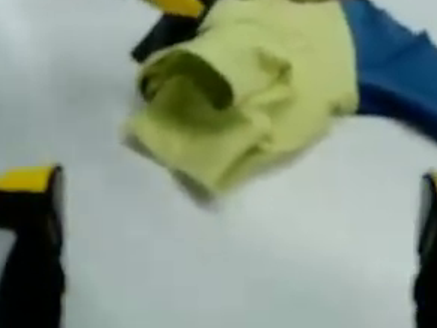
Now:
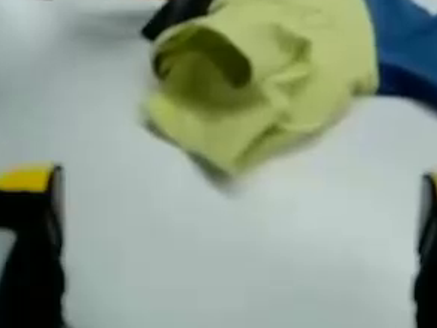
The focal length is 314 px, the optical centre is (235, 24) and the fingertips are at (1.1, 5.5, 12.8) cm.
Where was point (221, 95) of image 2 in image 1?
[205, 116]
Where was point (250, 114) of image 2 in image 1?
[233, 135]
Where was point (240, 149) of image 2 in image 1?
[223, 168]
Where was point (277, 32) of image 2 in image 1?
[259, 55]
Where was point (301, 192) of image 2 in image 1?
[282, 209]
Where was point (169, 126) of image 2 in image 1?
[155, 146]
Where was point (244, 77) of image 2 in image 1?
[226, 100]
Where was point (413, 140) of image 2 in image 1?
[393, 157]
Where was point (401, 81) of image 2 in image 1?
[381, 101]
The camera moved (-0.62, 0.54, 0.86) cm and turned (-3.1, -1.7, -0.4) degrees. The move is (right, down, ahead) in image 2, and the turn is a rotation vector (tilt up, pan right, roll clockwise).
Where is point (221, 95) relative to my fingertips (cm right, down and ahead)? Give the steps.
Same point in image 1: (205, 116)
Lens distortion: small
Without the rotation = (205, 116) rotated by (3.1, 1.7, 0.4) degrees = (214, 97)
Parallax in x = 214 − 221 = -7 px, too small to triangulate
Estimated depth ≈ 22.2 cm
Right of the camera = (x − centre x) × depth ÷ focal length = (221 − 235) × 22.2 ÷ 314 = -1.0 cm
Down from the camera = (y − centre y) × depth ÷ focal length = (95 − 24) × 22.2 ÷ 314 = 5.0 cm
Offset = (right, down, depth) − fingertips = (-1.0, 5.0, 22.2) − (1.1, 5.5, 12.8) = (-2.1, -0.5, 9.4) cm
Between the fingers? no
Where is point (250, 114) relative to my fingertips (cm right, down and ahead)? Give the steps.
Same point in image 1: (233, 135)
Lens distortion: small
Without the rotation = (233, 135) rotated by (3.1, 1.7, 0.4) degrees = (242, 116)
Parallax in x = 242 − 250 = -8 px, too small to triangulate
Estimated depth ≈ 20.6 cm
Right of the camera ≈ 1.0 cm
Down from the camera ≈ 6.1 cm
Offset = (right, down, depth) − fingertips = (1.0, 6.1, 20.6) − (1.1, 5.5, 12.8) = (-0.1, 0.6, 7.8) cm
Between the fingers? no
